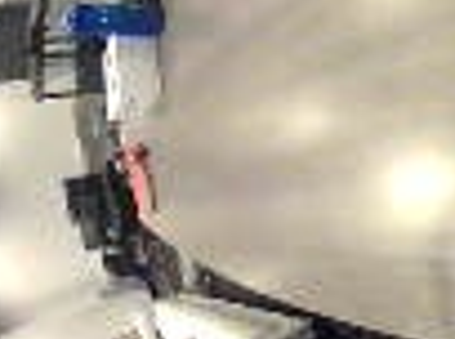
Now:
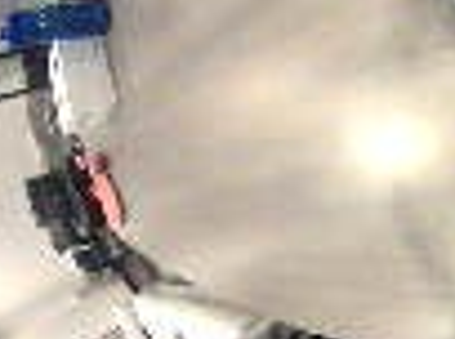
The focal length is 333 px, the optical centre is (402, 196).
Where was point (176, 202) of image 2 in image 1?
[202, 185]
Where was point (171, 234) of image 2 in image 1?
[194, 213]
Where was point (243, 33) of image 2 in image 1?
[275, 31]
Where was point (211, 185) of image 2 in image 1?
[235, 165]
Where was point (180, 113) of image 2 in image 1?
[217, 102]
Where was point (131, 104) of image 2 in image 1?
[173, 97]
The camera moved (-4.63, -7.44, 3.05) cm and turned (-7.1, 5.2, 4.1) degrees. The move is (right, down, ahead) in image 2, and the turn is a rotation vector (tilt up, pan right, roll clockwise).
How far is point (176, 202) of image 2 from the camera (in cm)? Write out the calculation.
Match in image 1: (202, 185)
Lens distortion: too large to triangulate
Depth ≈ 51.9 cm
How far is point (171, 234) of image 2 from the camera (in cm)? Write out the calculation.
Match in image 1: (194, 213)
Lens distortion: too large to triangulate
Depth ≈ 57.5 cm
